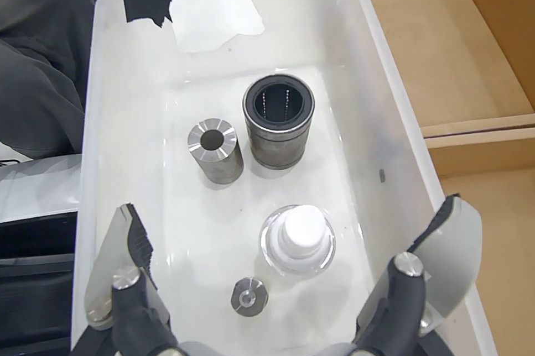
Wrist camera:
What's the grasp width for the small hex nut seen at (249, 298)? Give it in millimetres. The small hex nut seen at (249, 298) is roughly 23 millimetres across.
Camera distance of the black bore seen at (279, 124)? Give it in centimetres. The black bore seen at (279, 124) is at a depth of 18.6 centimetres.
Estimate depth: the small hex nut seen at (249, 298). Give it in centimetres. The small hex nut seen at (249, 298) sits 17.3 centimetres from the camera.
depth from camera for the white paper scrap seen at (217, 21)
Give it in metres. Relative to the camera, the white paper scrap seen at (217, 21) sits at a depth of 0.222 metres.
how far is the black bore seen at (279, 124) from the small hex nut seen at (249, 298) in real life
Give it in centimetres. Measured in 3D, the distance from the small hex nut seen at (249, 298) to the black bore seen at (279, 124) is 11.9 centimetres.
